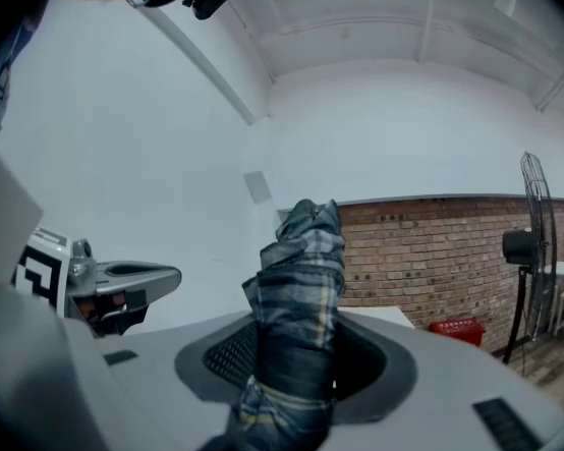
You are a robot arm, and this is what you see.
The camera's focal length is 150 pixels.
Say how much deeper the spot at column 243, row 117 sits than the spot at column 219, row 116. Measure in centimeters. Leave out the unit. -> 24.6
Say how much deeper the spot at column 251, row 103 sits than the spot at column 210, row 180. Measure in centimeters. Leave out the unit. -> 31.5
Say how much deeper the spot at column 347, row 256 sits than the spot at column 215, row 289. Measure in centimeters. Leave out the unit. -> 32.4
